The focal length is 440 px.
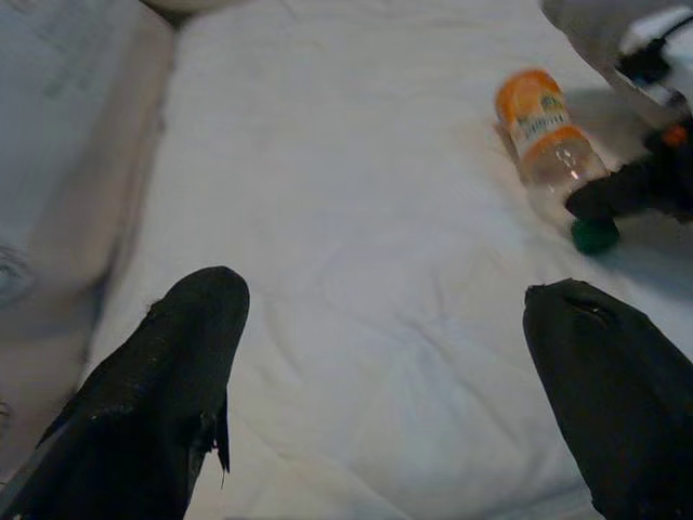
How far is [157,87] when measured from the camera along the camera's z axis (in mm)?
725

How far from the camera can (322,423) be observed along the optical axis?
289 mm

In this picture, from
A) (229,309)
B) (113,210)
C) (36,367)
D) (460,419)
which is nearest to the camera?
(229,309)

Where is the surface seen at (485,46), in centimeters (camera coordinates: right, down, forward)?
(17.0, -27.0, 54.9)

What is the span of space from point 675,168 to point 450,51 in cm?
38.5

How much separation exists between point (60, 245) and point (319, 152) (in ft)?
0.883

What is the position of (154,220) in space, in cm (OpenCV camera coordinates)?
(-21.5, -4.6, 48.3)

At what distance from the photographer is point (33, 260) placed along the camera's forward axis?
0.372m

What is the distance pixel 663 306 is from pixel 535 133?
6.27 inches

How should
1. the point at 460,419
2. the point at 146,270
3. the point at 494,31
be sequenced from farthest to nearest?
the point at 494,31
the point at 146,270
the point at 460,419

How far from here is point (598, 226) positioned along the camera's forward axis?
30.5 centimetres

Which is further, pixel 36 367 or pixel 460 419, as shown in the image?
pixel 36 367

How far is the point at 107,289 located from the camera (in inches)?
17.14

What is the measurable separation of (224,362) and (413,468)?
0.226 m

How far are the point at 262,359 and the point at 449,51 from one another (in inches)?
17.97

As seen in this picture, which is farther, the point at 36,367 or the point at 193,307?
the point at 36,367

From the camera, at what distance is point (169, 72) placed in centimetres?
78.8

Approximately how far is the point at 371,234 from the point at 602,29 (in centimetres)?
23.2

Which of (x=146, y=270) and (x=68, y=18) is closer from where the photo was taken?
(x=146, y=270)

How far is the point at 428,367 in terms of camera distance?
299 mm

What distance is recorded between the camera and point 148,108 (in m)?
0.662

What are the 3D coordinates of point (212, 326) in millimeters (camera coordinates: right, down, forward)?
(-25, 12, 81)

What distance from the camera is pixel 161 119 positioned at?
2.141ft
